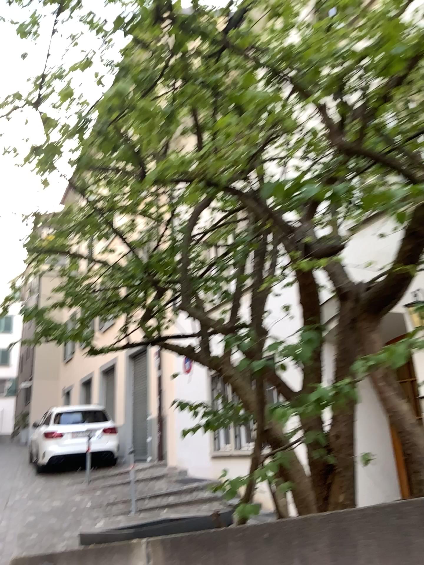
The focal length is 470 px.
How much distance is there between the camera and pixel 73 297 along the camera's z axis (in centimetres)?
248

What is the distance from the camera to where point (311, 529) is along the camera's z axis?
46.8 inches

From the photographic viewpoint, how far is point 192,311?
223 centimetres

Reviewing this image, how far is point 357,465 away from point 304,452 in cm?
31

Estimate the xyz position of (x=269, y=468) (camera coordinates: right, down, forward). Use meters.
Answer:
(0.24, 0.80, 2.02)

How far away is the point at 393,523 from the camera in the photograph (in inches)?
40.7

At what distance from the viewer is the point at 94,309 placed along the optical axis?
8.27 feet

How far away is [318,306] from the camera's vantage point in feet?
5.77

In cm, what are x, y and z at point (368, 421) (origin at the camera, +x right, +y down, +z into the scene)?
(54, 49, 164)

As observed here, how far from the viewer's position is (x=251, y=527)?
53.1 inches

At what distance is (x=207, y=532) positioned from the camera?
4.74 feet

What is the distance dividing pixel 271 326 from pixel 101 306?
3.58 ft

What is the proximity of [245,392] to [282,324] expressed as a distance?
0.83 metres

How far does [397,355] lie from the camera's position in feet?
3.36

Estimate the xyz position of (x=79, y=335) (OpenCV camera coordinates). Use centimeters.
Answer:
(-75, 31, 264)

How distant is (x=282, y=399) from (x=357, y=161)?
1.02 metres
